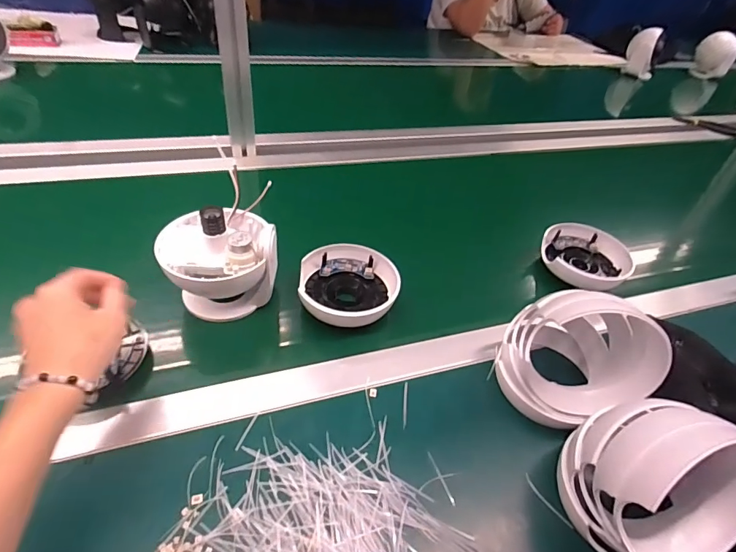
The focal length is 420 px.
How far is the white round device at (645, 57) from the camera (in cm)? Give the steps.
Edges: (657, 26), (636, 78)
Actual span ≈ 17.4 cm
Span in the image = sqrt((657 - 636)^2 + (78 - 26)^2) = 56 px
Depth = focal length * actual span / span in the image = 420 * 17.4 / 56 = 130.5 cm
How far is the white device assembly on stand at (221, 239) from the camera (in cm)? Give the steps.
Edges: (234, 165), (234, 320)
Actual span ≈ 17.1 cm
Span in the image = 320 - 165 = 155 px
Depth = focal length * actual span / span in the image = 420 * 17.1 / 155 = 46.3 cm
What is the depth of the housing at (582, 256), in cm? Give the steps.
Edges: (541, 242), (633, 273)
Actual span ≈ 13.1 cm
Span in the image = sqrt((633 - 541)^2 + (273 - 242)^2) = 97 px
Depth = focal length * actual span / span in the image = 420 * 13.1 / 97 = 56.7 cm
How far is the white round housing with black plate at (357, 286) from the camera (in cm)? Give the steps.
Edges: (297, 286), (401, 286)
Actual span ≈ 11.9 cm
Span in the image = 401 - 297 = 104 px
Depth = focal length * actual span / span in the image = 420 * 11.9 / 104 = 48.1 cm
